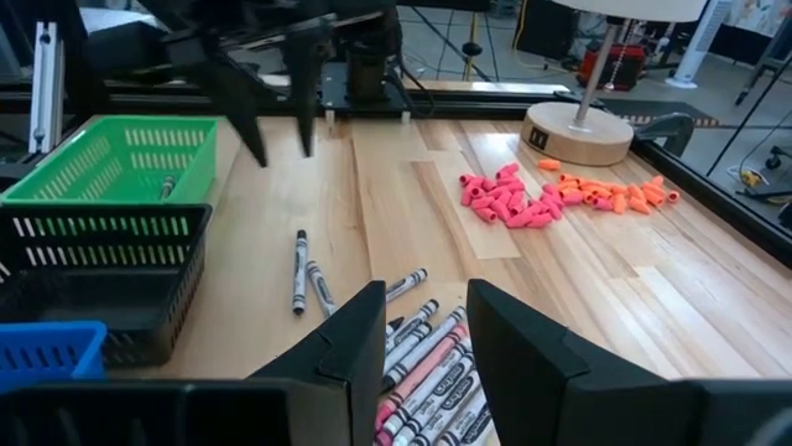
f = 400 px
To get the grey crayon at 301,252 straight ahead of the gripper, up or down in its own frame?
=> down
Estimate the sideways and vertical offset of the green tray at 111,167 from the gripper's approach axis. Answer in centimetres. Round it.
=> 28 cm left and 3 cm down
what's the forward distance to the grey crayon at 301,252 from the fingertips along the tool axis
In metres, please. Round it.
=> 0.21 m
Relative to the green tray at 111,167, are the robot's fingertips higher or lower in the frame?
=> lower
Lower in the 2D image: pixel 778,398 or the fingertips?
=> pixel 778,398
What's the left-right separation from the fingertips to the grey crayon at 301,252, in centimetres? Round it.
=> 9 cm left
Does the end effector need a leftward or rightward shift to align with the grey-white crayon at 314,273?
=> left
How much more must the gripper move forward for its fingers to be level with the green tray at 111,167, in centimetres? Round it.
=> 28 cm
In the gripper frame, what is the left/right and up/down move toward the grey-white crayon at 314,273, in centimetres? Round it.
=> 7 cm left and 9 cm down
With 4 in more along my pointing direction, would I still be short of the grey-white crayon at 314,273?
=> yes
